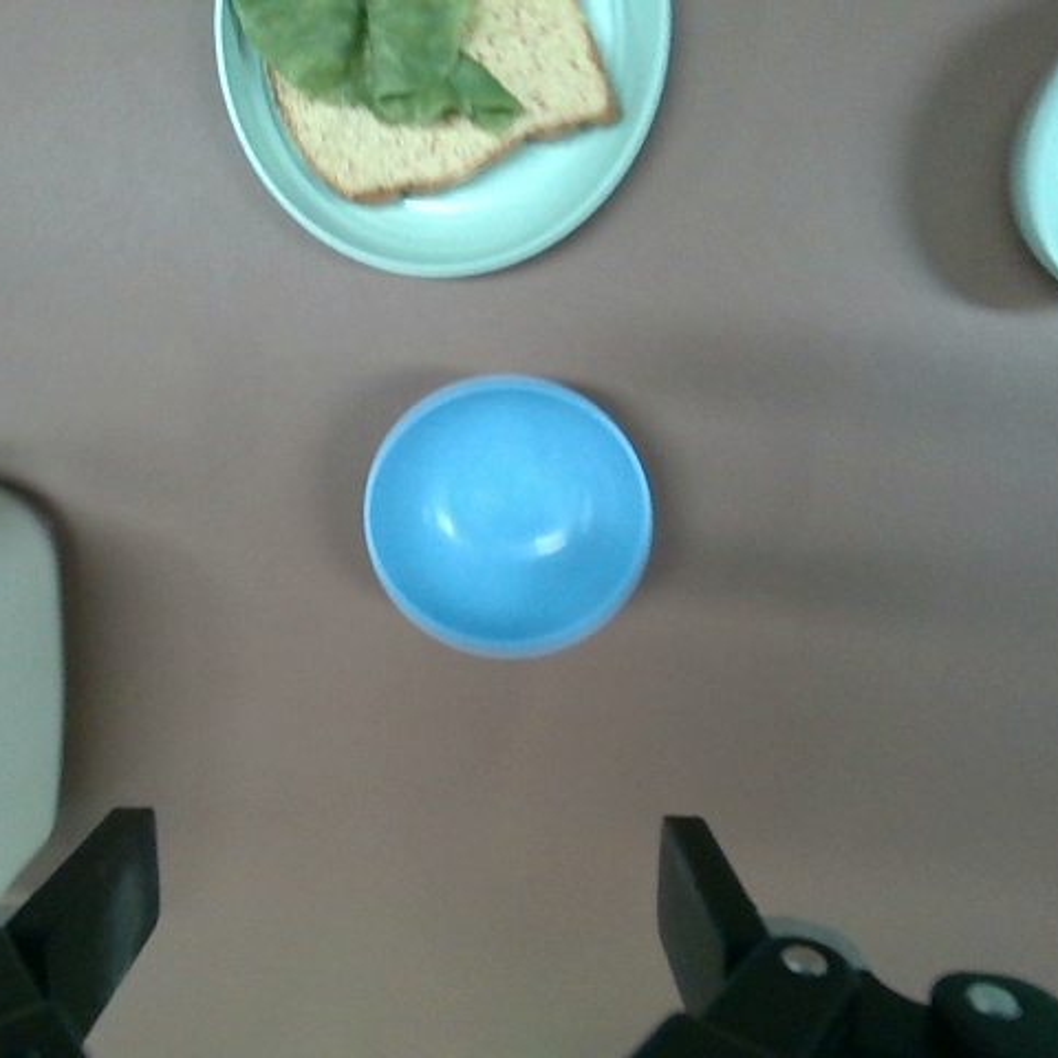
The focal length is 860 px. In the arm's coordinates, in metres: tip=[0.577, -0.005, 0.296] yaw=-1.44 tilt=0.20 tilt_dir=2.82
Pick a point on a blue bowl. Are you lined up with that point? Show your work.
Blue bowl: at (508, 501)
Where the gripper would land: (493, 505)
Gap right in the picture ≈ 0.007 m
Gap up in the picture ≈ 0.002 m
Picture right, in the arm's axes = (cos(yaw), sin(yaw)) = (cos(-1.44), sin(-1.44)) = (0.130, -0.991)
Picture up, in the arm's axes = (-sin(yaw), cos(yaw)) = (0.991, 0.130)
Move = gap right · picture right + gap up · picture up = 0.007 · (0.130, -0.991) + 0.002 · (0.991, 0.130) = (0.003, -0.007) m
New position = tip + move = (0.577, -0.005) + (0.003, -0.007) = (0.580, -0.012) m
Distance to move = √(0.003² + (-0.007)²) = 0.008 m
Lined up (within 0.02 m)? 0.008 < 0.02, so yes
